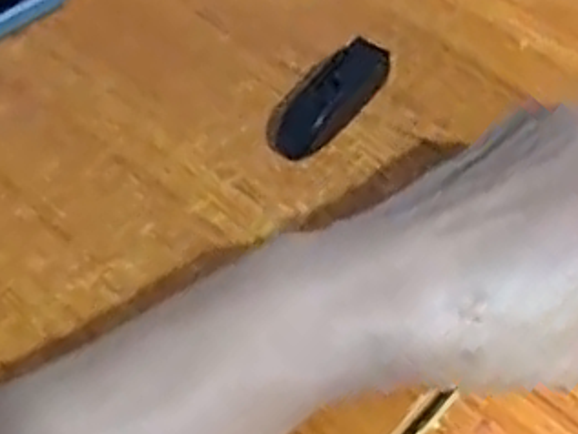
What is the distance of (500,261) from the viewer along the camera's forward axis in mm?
296

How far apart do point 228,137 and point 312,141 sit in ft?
0.111

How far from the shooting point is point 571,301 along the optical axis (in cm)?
29.5

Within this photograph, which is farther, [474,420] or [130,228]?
[130,228]

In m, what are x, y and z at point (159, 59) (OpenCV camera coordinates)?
(-0.054, -0.066, 0.462)

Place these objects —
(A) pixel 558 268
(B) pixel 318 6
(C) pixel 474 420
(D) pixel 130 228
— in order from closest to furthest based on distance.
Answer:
(A) pixel 558 268 < (C) pixel 474 420 < (D) pixel 130 228 < (B) pixel 318 6

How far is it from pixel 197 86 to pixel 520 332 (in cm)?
19.5

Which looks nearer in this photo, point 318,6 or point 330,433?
point 330,433

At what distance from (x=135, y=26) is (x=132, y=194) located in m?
0.093

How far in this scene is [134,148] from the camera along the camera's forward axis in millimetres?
429

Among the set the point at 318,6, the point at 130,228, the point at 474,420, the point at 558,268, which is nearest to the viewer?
the point at 558,268

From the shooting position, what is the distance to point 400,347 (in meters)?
0.298

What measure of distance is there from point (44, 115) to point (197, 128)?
0.223 ft

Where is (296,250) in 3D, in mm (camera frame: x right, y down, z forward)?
(2, 9, 307)

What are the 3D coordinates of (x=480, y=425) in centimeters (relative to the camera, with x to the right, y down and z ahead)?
(6.0, 6.5, 34.9)

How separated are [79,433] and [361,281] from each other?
84 millimetres

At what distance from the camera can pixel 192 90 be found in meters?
0.443

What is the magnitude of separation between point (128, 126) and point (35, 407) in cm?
15.9

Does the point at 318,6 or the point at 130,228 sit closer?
the point at 130,228

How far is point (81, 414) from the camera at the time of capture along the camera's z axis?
0.299 metres

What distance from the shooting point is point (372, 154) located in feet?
1.370

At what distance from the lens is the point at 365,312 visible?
0.982 ft

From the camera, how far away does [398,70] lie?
43.7 centimetres
